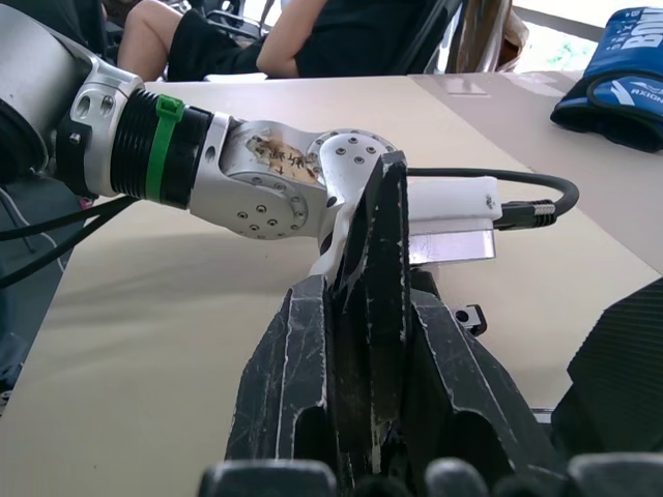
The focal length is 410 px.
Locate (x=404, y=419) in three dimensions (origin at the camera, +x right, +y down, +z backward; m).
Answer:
(0.013, 0.031, -0.074)

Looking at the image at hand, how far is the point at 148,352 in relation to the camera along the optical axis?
0.706ft

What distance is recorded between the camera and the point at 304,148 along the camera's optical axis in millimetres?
227

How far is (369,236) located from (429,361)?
0.074 feet

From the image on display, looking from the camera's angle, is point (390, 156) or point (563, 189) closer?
point (390, 156)

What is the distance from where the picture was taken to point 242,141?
0.709ft

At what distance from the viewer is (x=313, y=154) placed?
0.224 meters

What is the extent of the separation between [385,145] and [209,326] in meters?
0.144

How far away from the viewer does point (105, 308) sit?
0.238 meters

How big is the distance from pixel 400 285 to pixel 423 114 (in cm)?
48.4

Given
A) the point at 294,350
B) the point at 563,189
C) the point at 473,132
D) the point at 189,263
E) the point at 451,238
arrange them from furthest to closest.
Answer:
the point at 473,132, the point at 189,263, the point at 563,189, the point at 451,238, the point at 294,350

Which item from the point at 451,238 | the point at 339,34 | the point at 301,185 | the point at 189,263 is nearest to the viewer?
the point at 451,238

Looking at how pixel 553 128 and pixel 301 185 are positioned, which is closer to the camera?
pixel 301 185

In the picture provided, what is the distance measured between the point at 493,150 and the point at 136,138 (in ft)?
1.180

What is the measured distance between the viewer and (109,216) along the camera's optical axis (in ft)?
0.802

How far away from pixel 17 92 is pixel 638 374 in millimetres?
234

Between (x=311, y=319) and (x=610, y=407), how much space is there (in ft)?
0.221

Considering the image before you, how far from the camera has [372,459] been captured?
0.078 metres

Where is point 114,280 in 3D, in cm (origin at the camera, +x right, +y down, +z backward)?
(-14.0, 2.1, -25.7)

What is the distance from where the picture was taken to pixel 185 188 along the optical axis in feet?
0.691

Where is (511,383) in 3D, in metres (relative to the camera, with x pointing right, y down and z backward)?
(0.027, 0.021, -0.063)

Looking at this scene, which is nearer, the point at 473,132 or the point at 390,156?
the point at 390,156

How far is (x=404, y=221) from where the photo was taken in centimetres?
6.8
